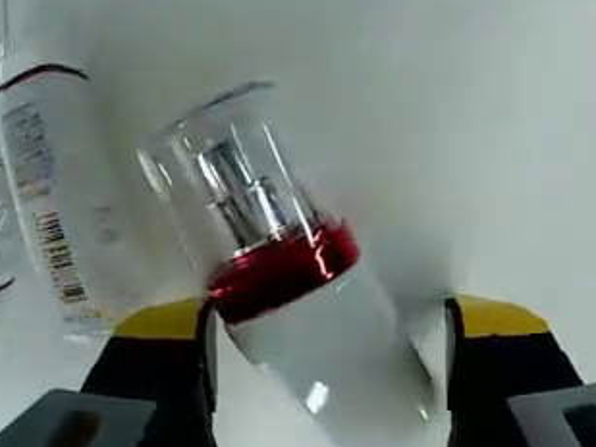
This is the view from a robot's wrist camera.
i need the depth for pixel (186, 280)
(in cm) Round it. 14 cm
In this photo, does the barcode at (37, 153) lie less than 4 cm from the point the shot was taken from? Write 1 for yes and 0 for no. 0
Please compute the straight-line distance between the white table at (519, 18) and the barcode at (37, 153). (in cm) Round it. 16 cm
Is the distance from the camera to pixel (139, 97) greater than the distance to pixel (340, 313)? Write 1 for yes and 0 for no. 1
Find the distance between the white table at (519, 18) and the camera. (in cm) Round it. 11 cm
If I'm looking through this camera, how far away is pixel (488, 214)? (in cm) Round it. 13 cm
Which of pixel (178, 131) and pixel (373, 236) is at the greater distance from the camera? Pixel (373, 236)
